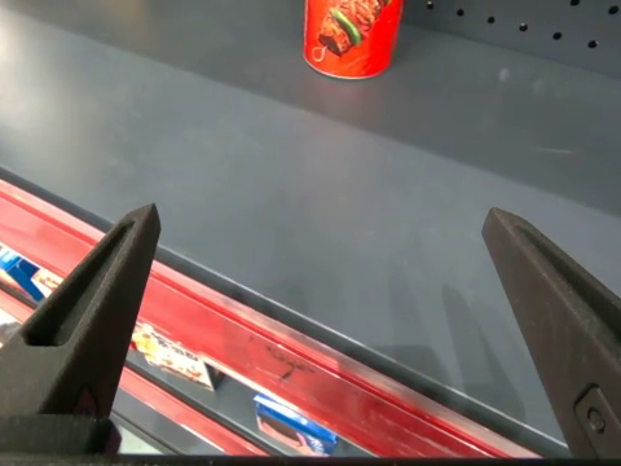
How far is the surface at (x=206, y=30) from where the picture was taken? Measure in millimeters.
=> 354 mm
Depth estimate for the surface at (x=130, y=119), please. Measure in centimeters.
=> 28.6 cm
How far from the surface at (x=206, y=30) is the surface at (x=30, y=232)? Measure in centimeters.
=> 21.7 cm
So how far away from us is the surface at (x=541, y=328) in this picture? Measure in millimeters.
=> 98 mm
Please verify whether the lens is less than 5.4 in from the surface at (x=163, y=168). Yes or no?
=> no
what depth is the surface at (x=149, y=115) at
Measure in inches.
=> 11.4 in
